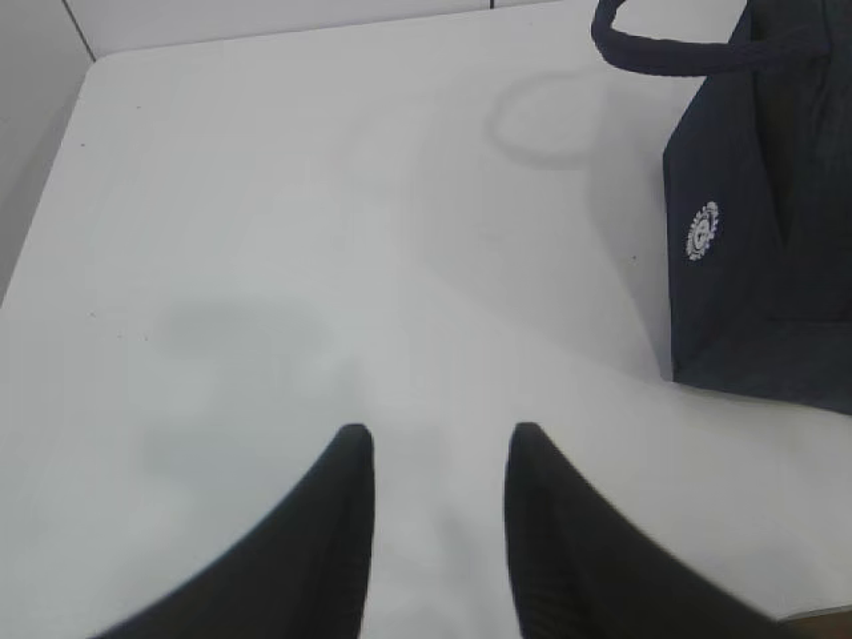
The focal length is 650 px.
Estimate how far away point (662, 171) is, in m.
0.51
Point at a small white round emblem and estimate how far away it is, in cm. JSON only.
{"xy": [702, 232], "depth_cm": 37.0}
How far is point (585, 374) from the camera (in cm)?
40.3
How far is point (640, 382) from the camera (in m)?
0.40
